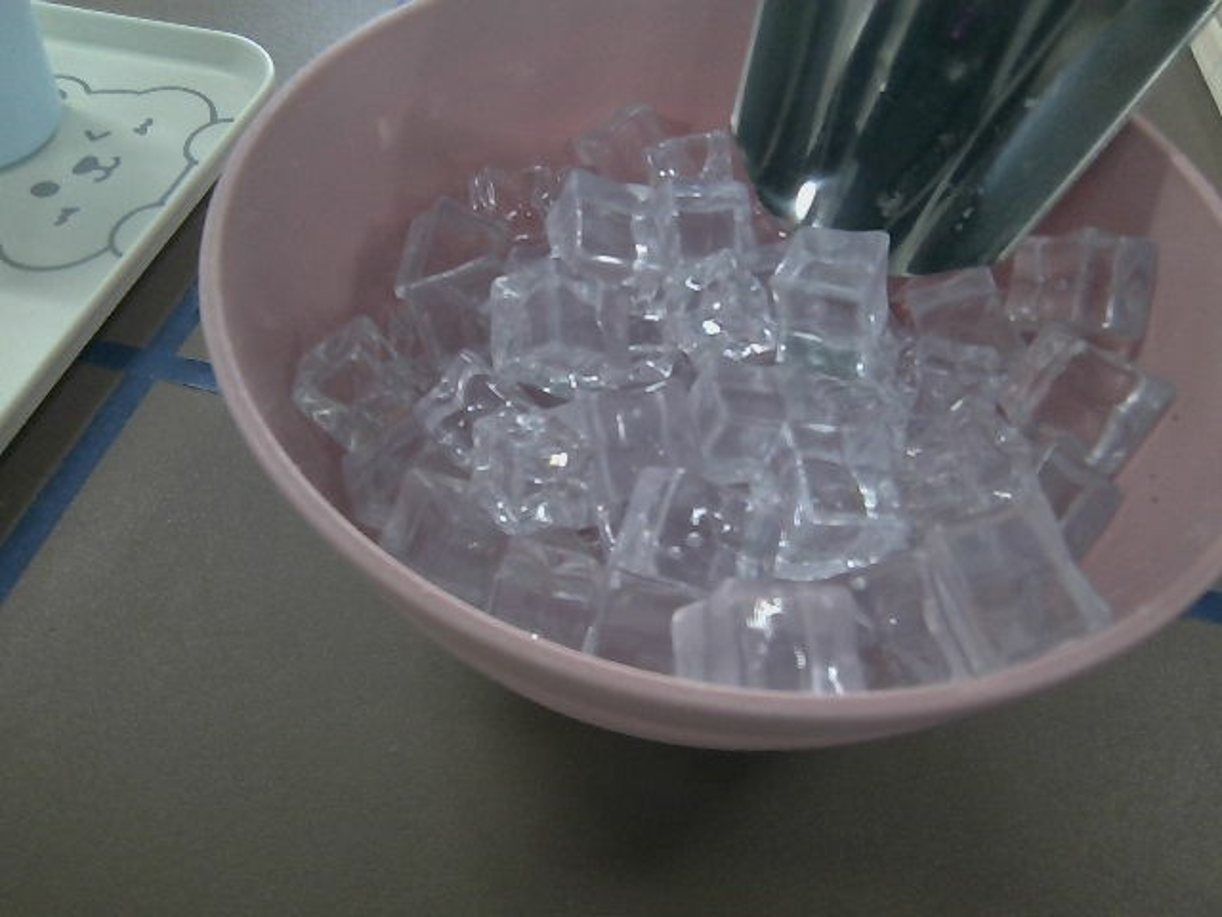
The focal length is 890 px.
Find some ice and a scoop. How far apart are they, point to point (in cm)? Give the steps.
Ice: pixel (1075, 390), depth ≈ 18.9 cm
Scoop: pixel (930, 123), depth ≈ 19.2 cm
Difference across the image ≈ 6.5 cm
Depth difference = 19.2 − 18.9 = 0.3 cm
Distance = √(difference across the image² + depth difference²) = √(6.5² + 0.3²) = 6.5 cm
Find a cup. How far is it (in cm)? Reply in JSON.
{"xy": [31, 109], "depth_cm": 30.5}
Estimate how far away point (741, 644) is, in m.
0.139
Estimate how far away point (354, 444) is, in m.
0.176
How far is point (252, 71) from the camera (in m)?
0.340
